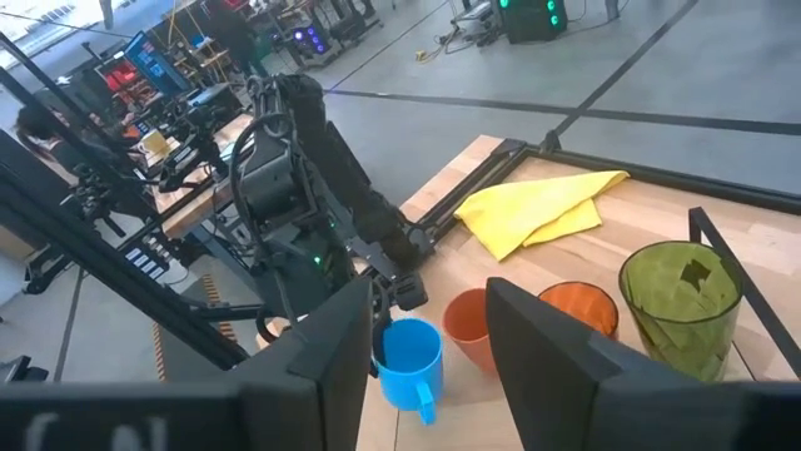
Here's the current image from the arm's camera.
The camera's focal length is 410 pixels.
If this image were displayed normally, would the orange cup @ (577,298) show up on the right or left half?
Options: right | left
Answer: right
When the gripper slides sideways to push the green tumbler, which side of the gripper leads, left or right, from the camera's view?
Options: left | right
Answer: right
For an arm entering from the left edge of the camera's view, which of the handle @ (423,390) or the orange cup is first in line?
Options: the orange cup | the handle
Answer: the handle
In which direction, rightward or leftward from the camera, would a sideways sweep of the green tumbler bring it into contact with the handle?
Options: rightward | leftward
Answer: leftward
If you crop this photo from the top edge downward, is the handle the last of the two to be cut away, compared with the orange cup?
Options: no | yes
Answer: yes
